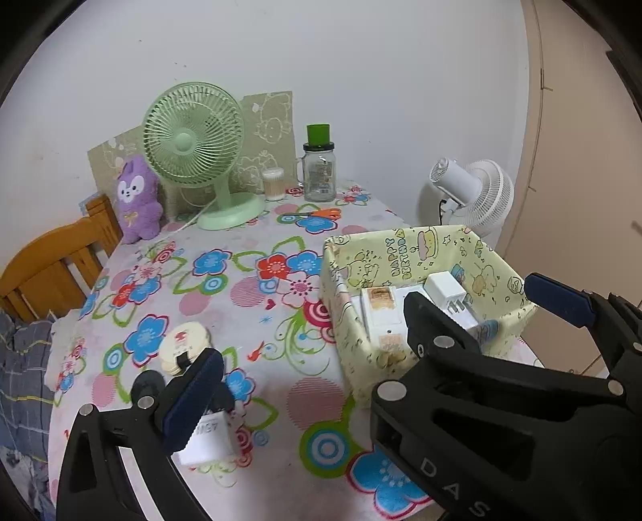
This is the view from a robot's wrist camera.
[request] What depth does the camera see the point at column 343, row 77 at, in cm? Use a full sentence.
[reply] From the lens, the point at column 343, row 77 is about 49.3 cm away.
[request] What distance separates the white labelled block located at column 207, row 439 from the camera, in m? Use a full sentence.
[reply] The camera sees the white labelled block located at column 207, row 439 at a depth of 0.166 m.
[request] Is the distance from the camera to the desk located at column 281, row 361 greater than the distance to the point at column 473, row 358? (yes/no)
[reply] yes
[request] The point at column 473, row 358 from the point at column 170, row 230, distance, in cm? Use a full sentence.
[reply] As the crow flies, the point at column 473, row 358 to the point at column 170, row 230 is 64.2 cm.
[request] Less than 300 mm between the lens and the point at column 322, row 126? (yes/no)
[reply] no
